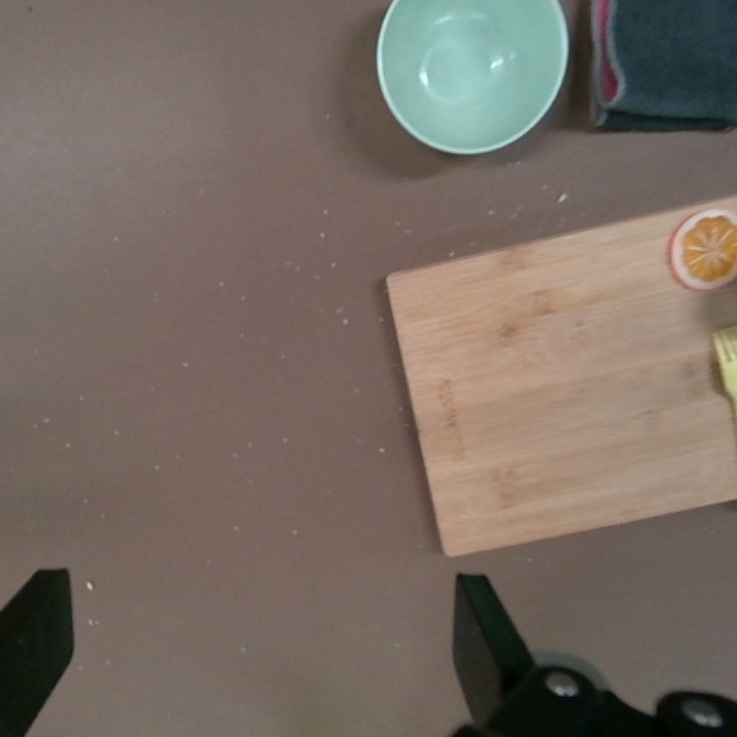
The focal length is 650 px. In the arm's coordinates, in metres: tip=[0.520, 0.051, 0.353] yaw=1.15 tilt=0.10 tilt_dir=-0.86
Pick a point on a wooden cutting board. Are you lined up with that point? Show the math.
Wooden cutting board: pixel (571, 408)
Spot straight below the gripper: (312, 336)
Error right in the picture: about 0.200 m
Error up in the picture: about -0.055 m
Picture right, in the arm's axes = (cos(yaw), sin(yaw)) = (cos(1.15), sin(1.15)) = (0.408, 0.913)
Picture up, in the arm's axes = (-sin(yaw), cos(yaw)) = (-0.913, 0.408)
Move = error right * picture right + error up * picture up = 0.200 * (0.408, 0.913) + (-0.055) * (-0.913, 0.408) = (0.132, 0.160) m
Goal = tip + move = (0.520, 0.051) + (0.132, 0.160) = (0.652, 0.211) m
Distance to move = sqrt(0.132^2 + 0.160^2) = 0.207 m
Lined up (within 0.02 m)? 0.207 >= 0.02, so no
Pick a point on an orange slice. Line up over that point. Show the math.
Orange slice: pixel (709, 241)
Spot straight below the gripper: (312, 336)
Error right in the picture: about 0.289 m
Error up in the picture: about 0.072 m
Picture right, in the arm's axes = (cos(yaw), sin(yaw)) = (cos(1.15), sin(1.15)) = (0.408, 0.913)
Picture up, in the arm's axes = (-sin(yaw), cos(yaw)) = (-0.913, 0.408)
Move = error right * picture right + error up * picture up = 0.289 * (0.408, 0.913) + 0.072 * (-0.913, 0.408) = (0.052, 0.293) m
Goal = tip + move = (0.520, 0.051) + (0.052, 0.293) = (0.572, 0.344) m
Distance to move = sqrt(0.052^2 + 0.293^2) = 0.298 m
Lined up to begin with (within 0.02 m)? 0.298 >= 0.02, so no
